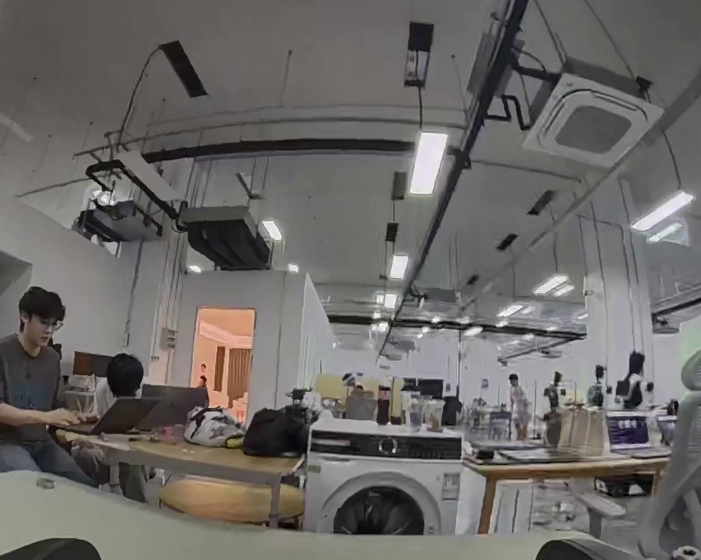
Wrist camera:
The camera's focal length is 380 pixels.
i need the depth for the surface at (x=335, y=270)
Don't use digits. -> thirty feet
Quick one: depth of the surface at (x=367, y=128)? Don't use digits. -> nineteen feet
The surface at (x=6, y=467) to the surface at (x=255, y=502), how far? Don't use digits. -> four feet
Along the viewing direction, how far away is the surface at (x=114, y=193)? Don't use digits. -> seventeen feet
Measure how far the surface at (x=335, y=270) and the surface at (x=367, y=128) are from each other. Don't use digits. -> fourteen feet
